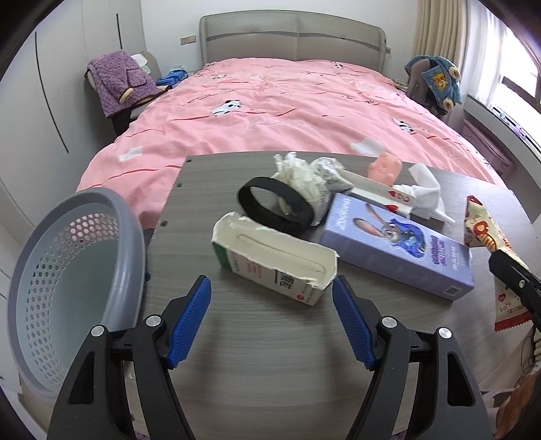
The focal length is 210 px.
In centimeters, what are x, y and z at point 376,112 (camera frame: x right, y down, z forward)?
(34.1, -38.9, 53.8)

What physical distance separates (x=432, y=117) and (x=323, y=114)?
835 mm

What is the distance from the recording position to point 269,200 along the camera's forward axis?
202 millimetres

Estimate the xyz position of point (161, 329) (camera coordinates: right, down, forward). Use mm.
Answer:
(-44, 39, 67)

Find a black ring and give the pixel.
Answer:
(274,210)

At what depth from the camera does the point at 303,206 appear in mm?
156

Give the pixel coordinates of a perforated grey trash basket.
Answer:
(78, 288)

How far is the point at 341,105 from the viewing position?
556 mm

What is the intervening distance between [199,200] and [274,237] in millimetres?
110

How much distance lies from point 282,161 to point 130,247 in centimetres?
15.2

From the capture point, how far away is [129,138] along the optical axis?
477 mm

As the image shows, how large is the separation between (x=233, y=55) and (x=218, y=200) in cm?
206.2

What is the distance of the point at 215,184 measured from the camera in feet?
0.718

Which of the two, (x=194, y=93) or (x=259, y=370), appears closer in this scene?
(x=259, y=370)

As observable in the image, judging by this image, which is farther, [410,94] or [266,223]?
[410,94]

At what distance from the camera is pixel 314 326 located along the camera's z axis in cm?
13.3

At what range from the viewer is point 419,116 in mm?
558

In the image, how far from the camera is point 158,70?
1250 mm

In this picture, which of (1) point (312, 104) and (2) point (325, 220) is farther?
(1) point (312, 104)

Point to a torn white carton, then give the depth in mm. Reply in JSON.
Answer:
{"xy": [274, 261], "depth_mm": 126}

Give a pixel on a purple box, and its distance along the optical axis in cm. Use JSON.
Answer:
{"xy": [399, 247], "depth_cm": 13.3}

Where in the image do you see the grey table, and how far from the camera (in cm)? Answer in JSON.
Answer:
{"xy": [257, 342], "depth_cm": 12.7}
